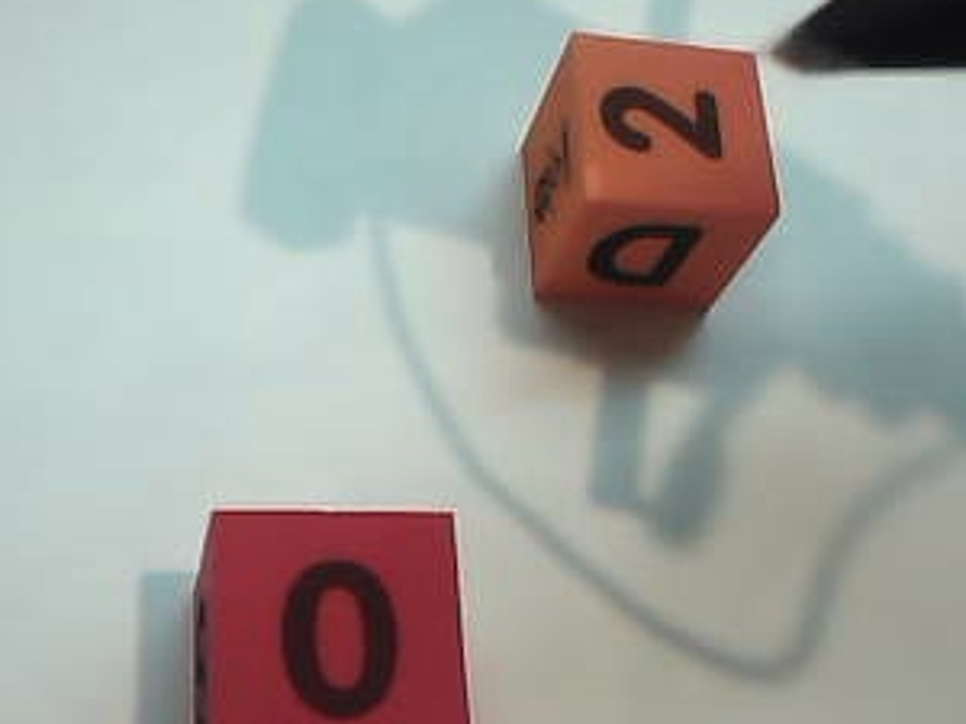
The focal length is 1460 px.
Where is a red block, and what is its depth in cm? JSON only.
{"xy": [330, 699], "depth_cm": 28.1}
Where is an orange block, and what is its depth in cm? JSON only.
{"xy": [645, 152], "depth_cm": 36.0}
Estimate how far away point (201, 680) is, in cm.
29.8
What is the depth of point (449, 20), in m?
0.434
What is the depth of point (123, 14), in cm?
41.2
